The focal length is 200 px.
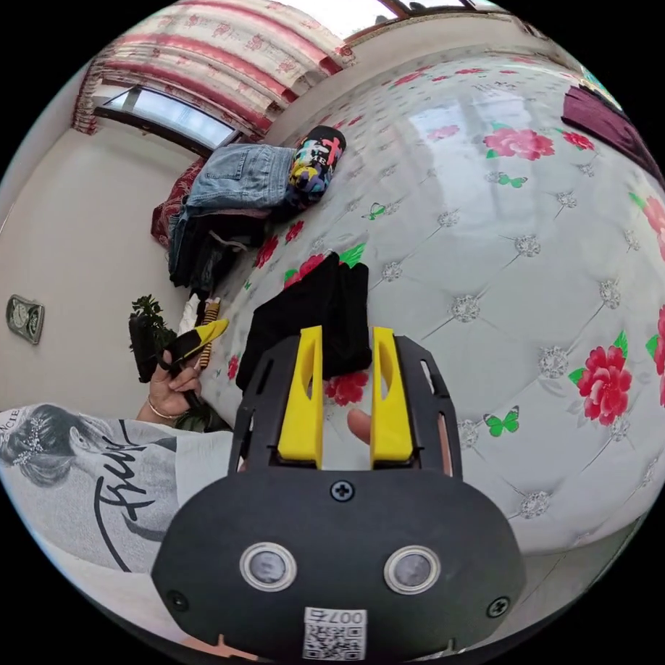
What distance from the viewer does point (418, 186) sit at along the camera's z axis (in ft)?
1.17

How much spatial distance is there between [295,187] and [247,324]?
0.51 meters

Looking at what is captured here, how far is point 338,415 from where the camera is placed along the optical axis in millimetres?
338

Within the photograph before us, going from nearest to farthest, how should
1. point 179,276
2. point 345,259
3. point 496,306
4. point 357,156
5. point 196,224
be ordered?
point 496,306 → point 345,259 → point 357,156 → point 196,224 → point 179,276

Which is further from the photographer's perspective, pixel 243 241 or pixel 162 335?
pixel 162 335

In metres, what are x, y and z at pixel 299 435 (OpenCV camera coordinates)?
(-0.011, 0.036, 0.065)

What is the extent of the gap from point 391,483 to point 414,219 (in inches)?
16.57

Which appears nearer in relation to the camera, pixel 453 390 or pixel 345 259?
pixel 453 390

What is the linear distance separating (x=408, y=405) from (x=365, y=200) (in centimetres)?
53.8

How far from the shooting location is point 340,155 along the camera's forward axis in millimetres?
615

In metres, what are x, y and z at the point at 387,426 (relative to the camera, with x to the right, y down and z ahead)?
(0.019, 0.033, 0.066)

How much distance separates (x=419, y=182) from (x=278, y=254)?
52.2 cm

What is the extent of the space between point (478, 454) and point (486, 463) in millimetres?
16

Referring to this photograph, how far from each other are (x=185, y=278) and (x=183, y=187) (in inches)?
40.73

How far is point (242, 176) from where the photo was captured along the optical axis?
603 mm

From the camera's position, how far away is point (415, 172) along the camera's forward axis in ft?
1.22

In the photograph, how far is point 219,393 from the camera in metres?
0.75

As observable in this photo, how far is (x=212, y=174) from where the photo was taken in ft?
1.89

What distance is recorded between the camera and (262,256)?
808mm

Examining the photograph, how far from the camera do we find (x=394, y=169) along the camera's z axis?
423 millimetres

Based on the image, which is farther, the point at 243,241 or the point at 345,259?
the point at 243,241

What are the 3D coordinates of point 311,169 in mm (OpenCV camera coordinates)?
(-66, -517, 523)

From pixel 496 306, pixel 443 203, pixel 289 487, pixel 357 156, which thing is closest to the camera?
pixel 289 487
